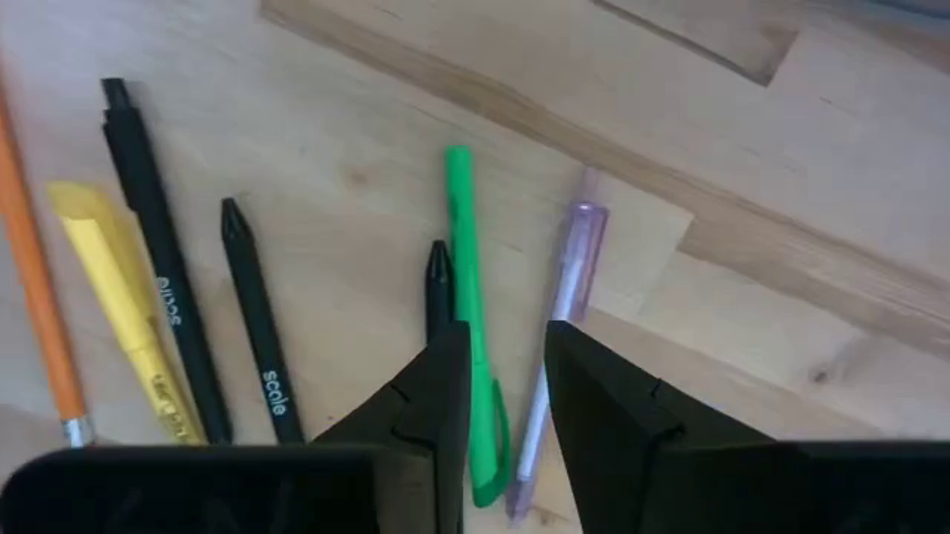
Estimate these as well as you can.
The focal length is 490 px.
Prompt: Starting at the yellow pen near x=126, y=318 in the picture, which horizontal direction leads toward the pale purple pen near x=572, y=289, left or right?
A: left
B: right
Response: B

Prompt: In a mirror-image copy of the picture, is the green pen near x=468, y=282 farther right than the yellow pen near x=126, y=318?
A: yes
B: no
Response: B

Prompt: From the camera's view, the space between the orange pencil near x=33, y=282 and the green pen near x=468, y=282 lies on which side of the green pen near x=468, y=282, right or left?
A: right
B: left
Response: B

